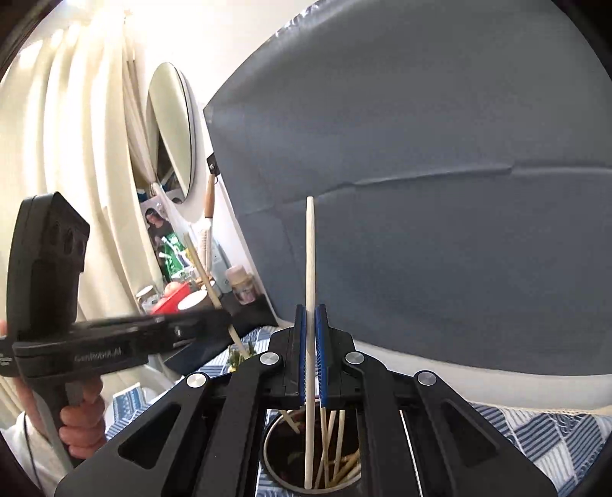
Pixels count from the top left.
Of the two, pixel <463, 145> and pixel <267, 161>, which is closest to the camera?
Pixel <463, 145>
Which of these two is further from the camera: pixel <327, 97>, pixel <161, 146>?
Pixel <161, 146>
Pixel <424, 191> is how far from the camera in inches?
9.7 inches
How far apart, point to point, are pixel <424, 191> and pixel <267, 161> in inches?
11.3 inches
